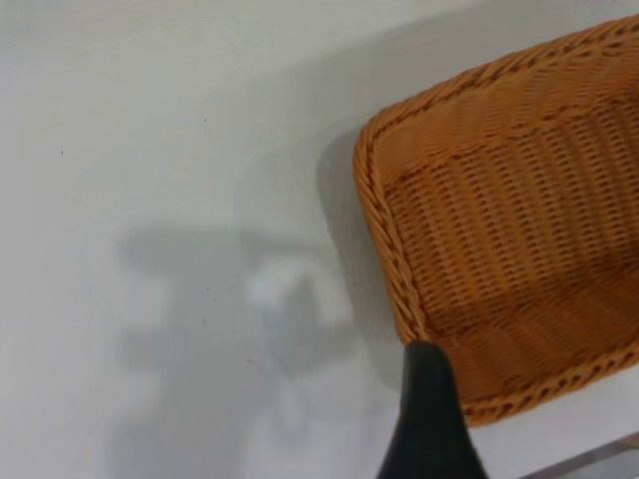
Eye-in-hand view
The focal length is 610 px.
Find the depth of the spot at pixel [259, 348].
439 mm
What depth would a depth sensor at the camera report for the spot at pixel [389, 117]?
364 mm
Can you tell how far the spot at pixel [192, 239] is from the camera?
433 mm
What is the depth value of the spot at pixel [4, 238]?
412 mm
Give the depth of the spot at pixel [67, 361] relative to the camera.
417 mm
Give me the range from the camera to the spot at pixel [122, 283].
425 mm
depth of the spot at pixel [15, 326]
412 mm
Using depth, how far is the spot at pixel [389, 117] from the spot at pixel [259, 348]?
189 mm
